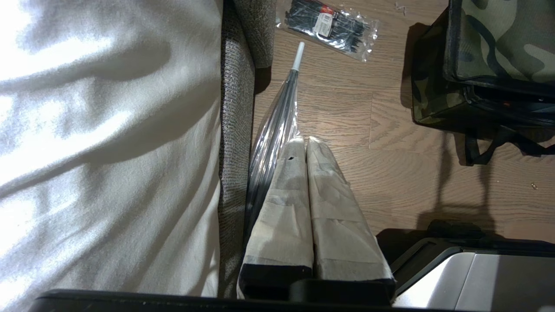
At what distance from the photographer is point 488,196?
25.02 inches

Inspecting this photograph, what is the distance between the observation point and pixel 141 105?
0.139 metres

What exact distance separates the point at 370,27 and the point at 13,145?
702mm

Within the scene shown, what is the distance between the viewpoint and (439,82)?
54.0cm

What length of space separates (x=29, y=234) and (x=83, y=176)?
0.084ft

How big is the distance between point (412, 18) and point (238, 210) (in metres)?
0.598

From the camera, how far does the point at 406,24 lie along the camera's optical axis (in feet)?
2.121

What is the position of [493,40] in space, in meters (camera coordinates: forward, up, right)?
(0.455, 0.199, 0.357)

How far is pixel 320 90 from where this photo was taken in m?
0.651

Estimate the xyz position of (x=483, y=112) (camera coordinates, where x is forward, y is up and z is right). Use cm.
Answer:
(49.4, 8.5, 36.9)

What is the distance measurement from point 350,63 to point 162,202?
59.4 centimetres

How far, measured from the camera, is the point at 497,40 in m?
0.454

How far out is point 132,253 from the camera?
141 mm

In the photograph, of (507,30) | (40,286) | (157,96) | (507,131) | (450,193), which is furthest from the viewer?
(450,193)

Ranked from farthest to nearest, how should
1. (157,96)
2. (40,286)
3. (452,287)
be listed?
(452,287) > (157,96) > (40,286)

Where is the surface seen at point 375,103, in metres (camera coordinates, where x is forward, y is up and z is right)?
(0.647, 0.132, 0.227)

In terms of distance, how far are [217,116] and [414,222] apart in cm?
54.9

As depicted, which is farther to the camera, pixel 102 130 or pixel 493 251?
pixel 493 251

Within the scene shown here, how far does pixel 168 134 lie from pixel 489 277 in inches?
17.26

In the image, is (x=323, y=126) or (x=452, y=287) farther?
(x=323, y=126)

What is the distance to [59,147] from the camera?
101 mm

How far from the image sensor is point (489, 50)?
45.6 centimetres

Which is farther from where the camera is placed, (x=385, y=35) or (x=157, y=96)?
(x=385, y=35)
